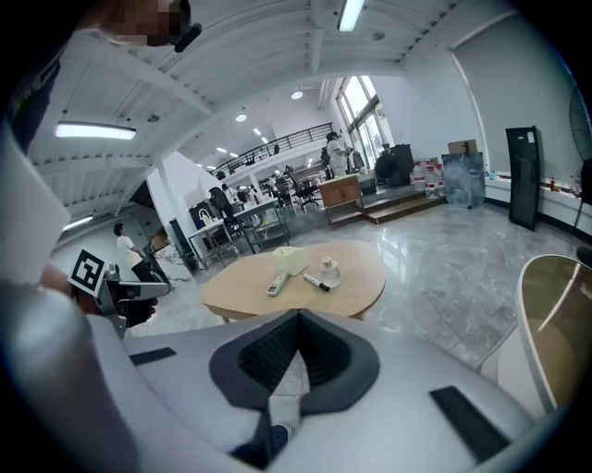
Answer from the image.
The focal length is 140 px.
Input: Which has more distance from the camera: pixel column 426, row 258 or the table at column 361, row 272?
Output: pixel column 426, row 258
Input: Pixel column 376, row 136 is how far from the camera (feet)? Just the number.
Output: 12.4
Input: Pixel column 255, row 272 and pixel column 342, row 290: which one is nearer to the camera?
Output: pixel column 342, row 290
Input: How far from the camera would you say pixel column 205, row 245 is (feet)? Just the number.
Output: 9.5
Input: How far is pixel column 407, row 221 from me, looking through this camera (feet)? Just the number.
Output: 5.4
Input: Does the gap between the lens and pixel column 394, row 202 exceed 11 feet?
Output: no
